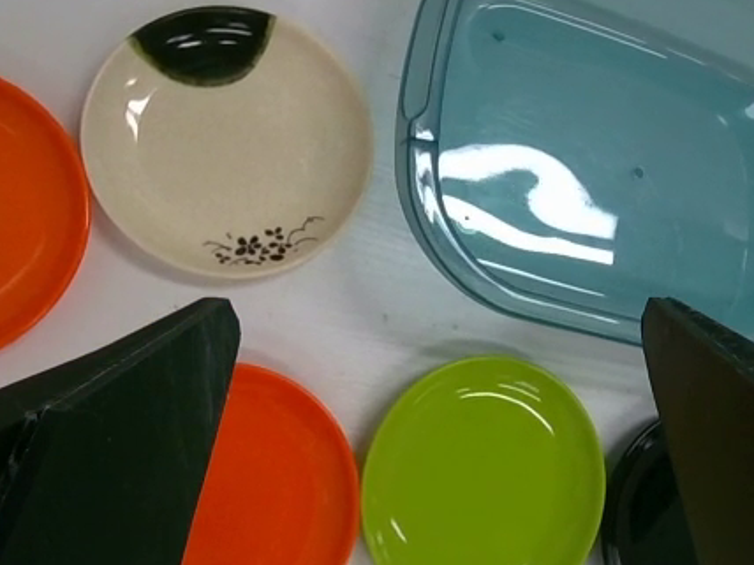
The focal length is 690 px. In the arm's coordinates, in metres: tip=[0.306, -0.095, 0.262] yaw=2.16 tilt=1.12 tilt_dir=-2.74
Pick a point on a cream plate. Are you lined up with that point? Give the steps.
Cream plate: pixel (229, 129)
Where the gripper would land if lowered vertically: (292, 349)
Offset right in the image ≈ -0.040 m
Offset up in the image ≈ 0.120 m
Image right, in the arm's axes = (cos(yaw), sin(yaw)) = (cos(2.16), sin(2.16)) = (-0.556, 0.831)
Image up, in the arm's axes = (-sin(yaw), cos(yaw)) = (-0.831, -0.556)
Move = offset right × image right + offset up × image up = -0.040 × (-0.556, 0.831) + 0.120 × (-0.831, -0.556) = (-0.077, -0.100) m
New position = tip + move = (0.306, -0.095) + (-0.077, -0.100) = (0.229, -0.195) m
Length of the move = √((-0.077)² + (-0.100)²) = 0.126 m
Lined up (within 0.02 m)? 0.126 ≥ 0.02, so no
